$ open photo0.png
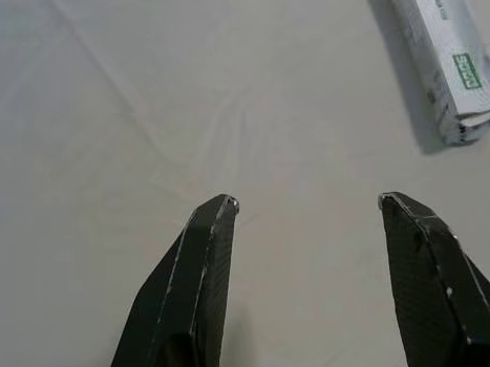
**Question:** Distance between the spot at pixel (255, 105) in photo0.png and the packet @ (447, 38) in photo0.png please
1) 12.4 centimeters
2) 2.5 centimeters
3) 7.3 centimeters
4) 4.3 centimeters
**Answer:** 1

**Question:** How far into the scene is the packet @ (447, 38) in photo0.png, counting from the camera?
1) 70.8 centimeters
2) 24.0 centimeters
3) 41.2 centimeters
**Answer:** 2

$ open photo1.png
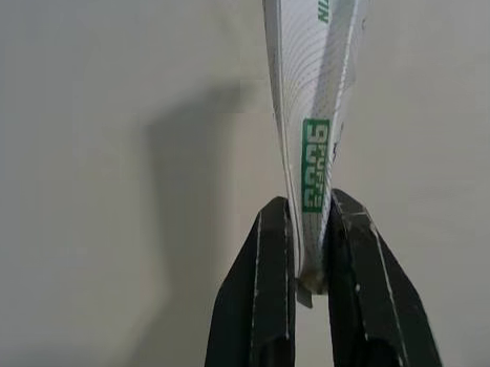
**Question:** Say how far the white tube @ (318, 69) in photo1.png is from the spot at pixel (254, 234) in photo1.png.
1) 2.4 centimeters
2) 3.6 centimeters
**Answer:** 2

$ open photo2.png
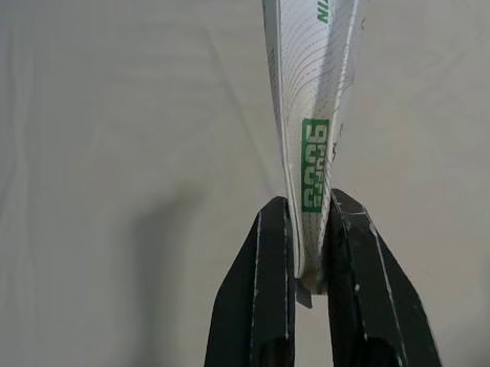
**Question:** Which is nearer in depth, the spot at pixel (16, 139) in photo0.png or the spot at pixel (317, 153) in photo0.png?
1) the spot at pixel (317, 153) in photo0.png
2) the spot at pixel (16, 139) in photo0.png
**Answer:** 1

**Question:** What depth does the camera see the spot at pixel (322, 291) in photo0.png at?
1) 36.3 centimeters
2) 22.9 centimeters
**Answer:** 2

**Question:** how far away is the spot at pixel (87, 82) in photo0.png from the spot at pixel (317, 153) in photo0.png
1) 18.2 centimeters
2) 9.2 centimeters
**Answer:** 1

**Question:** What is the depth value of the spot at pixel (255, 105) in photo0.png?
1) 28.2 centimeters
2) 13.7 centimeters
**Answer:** 1

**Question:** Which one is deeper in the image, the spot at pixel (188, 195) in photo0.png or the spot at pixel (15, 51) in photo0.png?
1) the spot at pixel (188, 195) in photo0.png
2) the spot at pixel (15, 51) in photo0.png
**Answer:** 2

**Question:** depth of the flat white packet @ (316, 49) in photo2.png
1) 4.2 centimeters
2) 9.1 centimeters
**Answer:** 2

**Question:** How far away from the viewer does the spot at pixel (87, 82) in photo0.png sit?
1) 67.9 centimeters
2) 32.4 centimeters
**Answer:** 2

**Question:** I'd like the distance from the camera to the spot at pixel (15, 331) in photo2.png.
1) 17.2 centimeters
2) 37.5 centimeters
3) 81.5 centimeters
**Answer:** 2

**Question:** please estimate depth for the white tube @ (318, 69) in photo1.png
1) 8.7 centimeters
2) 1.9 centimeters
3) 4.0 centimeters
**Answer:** 1

